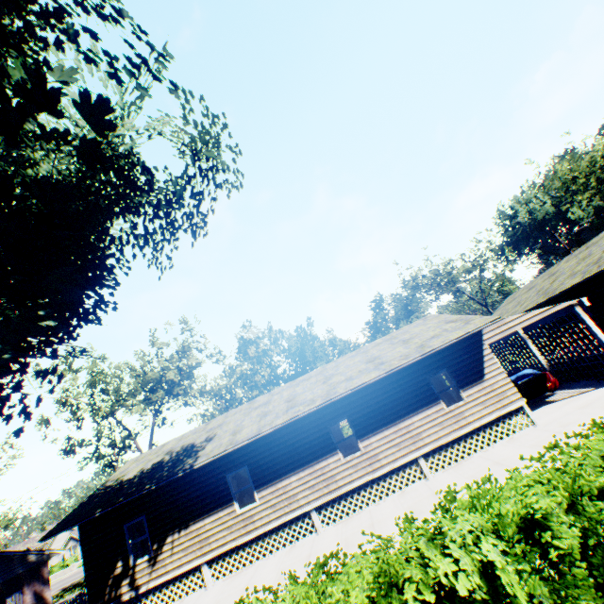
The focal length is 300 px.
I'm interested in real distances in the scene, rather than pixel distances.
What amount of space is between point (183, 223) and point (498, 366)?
1452 cm

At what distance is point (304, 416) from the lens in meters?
13.9

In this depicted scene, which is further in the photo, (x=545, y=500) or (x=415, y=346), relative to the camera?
(x=415, y=346)

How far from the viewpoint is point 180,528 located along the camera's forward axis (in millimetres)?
13062

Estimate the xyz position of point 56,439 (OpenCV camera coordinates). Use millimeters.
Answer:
(-21369, 11936, 26250)

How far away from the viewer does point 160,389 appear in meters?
30.8

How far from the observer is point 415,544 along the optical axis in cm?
390

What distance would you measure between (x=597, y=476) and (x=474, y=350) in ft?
36.8

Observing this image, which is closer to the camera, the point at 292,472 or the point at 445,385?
the point at 292,472

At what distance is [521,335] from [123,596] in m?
23.9

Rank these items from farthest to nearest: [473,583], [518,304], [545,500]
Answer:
1. [518,304]
2. [545,500]
3. [473,583]

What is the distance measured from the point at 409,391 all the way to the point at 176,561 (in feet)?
40.1

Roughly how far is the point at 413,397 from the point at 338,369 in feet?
14.8

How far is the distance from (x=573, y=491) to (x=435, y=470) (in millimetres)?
11542

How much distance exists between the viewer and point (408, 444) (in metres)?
12.9

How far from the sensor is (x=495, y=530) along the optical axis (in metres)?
3.46

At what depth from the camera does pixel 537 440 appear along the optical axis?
11141mm

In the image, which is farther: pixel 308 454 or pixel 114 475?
pixel 114 475

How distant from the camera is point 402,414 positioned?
13.3m

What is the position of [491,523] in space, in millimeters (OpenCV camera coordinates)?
(2317, 2709, 3697)

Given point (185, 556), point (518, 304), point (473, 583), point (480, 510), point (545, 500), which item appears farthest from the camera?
point (518, 304)

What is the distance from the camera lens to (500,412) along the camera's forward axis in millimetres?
12750

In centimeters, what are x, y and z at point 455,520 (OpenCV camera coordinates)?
(196, 280, 387)
